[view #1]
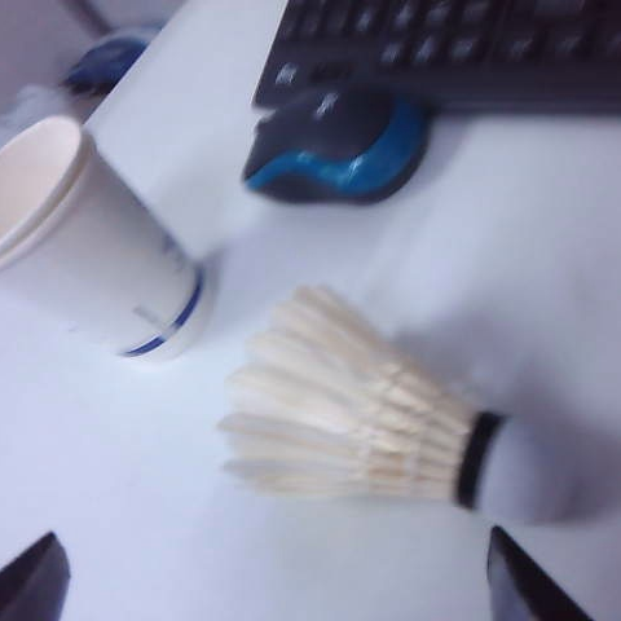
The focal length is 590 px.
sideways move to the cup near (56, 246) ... left by 8.9cm
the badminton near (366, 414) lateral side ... right
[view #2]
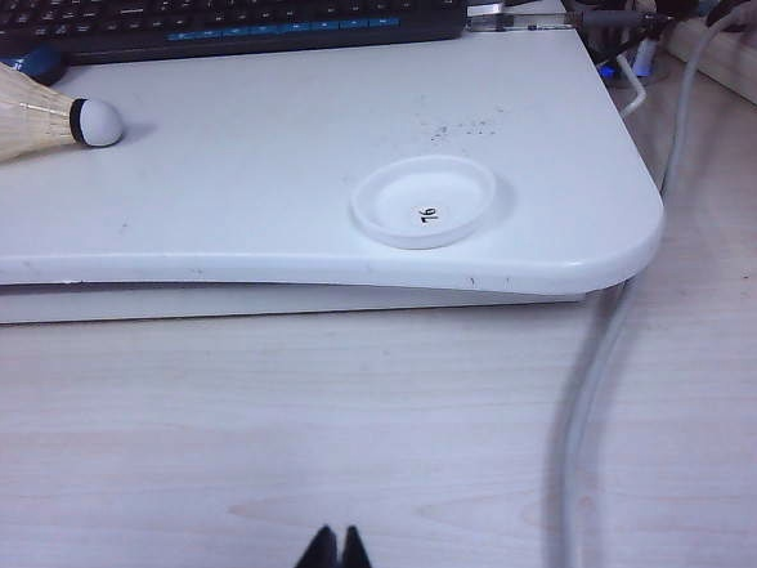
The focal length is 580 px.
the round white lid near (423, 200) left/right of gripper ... right
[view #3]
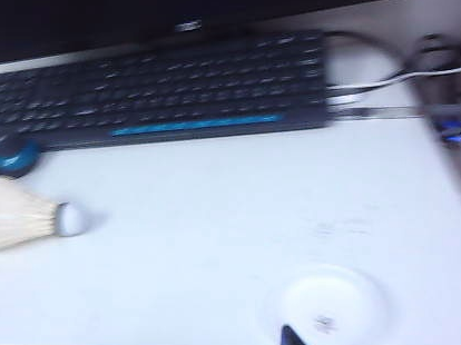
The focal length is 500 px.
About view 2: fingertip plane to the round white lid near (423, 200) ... 20.3cm
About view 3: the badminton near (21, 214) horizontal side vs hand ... left
